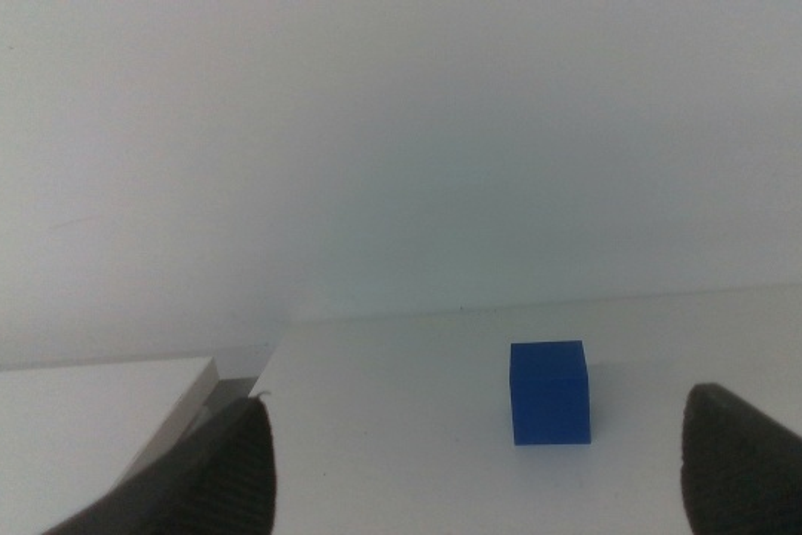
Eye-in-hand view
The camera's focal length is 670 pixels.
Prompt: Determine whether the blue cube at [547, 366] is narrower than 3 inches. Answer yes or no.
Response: yes

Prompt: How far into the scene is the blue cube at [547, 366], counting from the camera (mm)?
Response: 441 millimeters

